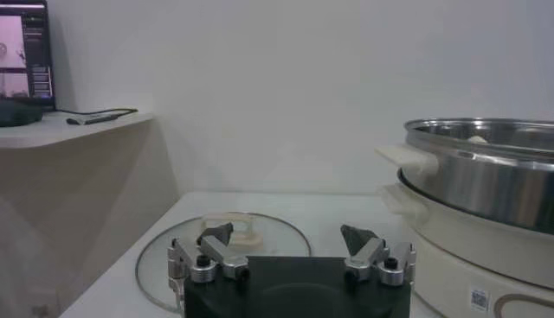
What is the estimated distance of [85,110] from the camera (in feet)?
2.380

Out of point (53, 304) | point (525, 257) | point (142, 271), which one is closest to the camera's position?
point (525, 257)

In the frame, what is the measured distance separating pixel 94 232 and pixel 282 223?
59.2 centimetres

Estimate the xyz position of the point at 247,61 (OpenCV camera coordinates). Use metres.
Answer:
(-0.074, -0.232, 0.672)

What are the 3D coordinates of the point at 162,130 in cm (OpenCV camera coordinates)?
(-29.7, -7.5, 72.7)

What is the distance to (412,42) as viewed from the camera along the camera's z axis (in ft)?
2.092

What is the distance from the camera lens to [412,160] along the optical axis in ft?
1.039

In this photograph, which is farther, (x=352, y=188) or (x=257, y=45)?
(x=352, y=188)

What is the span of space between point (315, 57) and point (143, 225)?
645 millimetres

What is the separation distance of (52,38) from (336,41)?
0.686 m

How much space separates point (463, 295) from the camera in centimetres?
29.9

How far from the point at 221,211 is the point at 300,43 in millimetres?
422

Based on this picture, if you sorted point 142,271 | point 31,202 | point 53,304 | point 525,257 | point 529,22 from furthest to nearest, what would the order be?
point 53,304, point 31,202, point 529,22, point 142,271, point 525,257

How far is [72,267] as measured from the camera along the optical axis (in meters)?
0.847

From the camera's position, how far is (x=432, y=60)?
64.4 cm

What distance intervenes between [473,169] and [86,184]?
876mm

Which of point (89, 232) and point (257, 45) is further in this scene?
point (89, 232)

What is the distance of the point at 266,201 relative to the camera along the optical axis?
681 millimetres

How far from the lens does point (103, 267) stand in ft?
2.758

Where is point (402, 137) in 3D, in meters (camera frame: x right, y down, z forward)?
(0.302, -0.054, 0.689)

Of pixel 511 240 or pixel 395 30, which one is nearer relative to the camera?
pixel 511 240

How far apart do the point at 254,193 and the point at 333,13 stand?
1.519ft

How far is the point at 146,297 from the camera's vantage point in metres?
0.376
